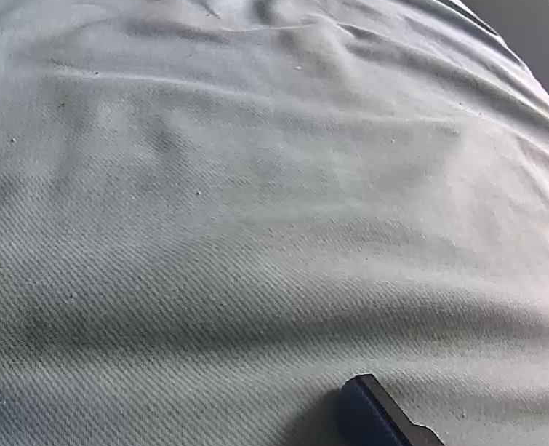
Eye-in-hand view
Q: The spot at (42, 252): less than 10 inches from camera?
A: Yes
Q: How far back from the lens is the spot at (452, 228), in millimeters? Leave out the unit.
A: 156
